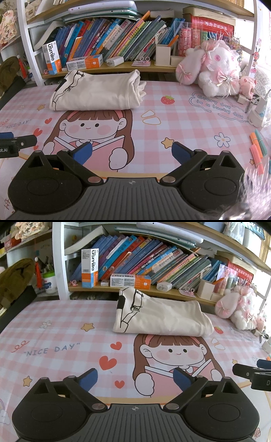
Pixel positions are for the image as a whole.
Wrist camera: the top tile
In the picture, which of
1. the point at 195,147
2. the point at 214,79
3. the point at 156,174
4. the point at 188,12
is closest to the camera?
the point at 156,174

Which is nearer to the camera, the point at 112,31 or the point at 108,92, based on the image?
the point at 108,92

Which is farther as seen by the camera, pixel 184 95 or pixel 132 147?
pixel 184 95

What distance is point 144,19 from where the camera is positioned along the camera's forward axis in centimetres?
37.4

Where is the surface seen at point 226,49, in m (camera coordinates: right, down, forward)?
(0.286, -0.190, 0.258)

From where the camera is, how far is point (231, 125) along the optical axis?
0.24 meters

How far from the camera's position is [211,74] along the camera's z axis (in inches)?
11.76

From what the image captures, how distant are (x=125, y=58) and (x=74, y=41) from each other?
234mm

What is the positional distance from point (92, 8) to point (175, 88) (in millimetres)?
370

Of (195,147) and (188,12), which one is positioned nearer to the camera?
(195,147)

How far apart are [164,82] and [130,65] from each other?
0.462 feet

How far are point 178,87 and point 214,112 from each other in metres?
0.14

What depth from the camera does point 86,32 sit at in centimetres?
41.0

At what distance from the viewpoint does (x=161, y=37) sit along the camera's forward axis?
39.5 cm

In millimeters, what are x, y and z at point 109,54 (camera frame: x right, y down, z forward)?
(-85, -233, 468)

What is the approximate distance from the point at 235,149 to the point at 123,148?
23.7 cm

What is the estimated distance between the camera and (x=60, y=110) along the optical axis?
0.32m

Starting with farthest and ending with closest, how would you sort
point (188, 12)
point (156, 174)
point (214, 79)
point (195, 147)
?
point (188, 12) → point (214, 79) → point (195, 147) → point (156, 174)

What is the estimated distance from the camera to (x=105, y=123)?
0.919 feet

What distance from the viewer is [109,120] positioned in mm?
287

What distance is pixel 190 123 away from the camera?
0.26m

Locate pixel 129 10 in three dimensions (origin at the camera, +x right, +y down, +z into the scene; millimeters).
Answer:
(-4, -319, 299)

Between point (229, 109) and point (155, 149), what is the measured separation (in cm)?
25.7
